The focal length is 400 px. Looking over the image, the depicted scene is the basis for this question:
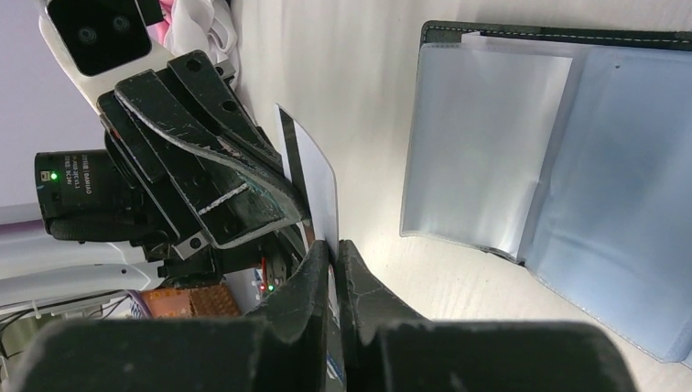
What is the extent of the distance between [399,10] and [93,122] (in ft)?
2.058

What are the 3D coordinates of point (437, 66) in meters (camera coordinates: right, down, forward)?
(0.043, -0.061, 0.187)

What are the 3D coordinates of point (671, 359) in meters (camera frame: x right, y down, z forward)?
(0.111, 0.056, 0.135)

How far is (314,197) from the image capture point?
14.6cm

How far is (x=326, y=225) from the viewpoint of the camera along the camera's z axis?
0.463ft

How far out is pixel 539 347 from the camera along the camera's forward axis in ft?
0.106

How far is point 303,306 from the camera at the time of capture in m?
0.083

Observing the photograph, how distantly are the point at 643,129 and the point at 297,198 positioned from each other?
0.399 feet

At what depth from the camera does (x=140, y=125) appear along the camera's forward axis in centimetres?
20.0

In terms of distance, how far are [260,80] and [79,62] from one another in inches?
11.79

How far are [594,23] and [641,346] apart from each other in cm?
12.0

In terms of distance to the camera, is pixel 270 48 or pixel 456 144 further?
pixel 270 48

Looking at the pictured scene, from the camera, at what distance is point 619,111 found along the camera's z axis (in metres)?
0.137

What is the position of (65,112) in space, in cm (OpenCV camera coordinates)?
(-46.3, -13.8, 63.9)

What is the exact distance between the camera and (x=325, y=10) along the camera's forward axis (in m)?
0.326

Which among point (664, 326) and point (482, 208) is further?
point (482, 208)

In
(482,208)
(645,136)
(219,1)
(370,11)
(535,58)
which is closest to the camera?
(645,136)

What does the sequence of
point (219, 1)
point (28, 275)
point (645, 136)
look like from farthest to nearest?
1. point (219, 1)
2. point (28, 275)
3. point (645, 136)

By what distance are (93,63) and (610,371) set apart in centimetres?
25.1

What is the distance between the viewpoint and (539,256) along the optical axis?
174mm

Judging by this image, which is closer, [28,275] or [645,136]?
[645,136]

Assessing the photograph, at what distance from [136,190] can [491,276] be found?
0.237m

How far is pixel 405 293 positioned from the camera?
283 millimetres
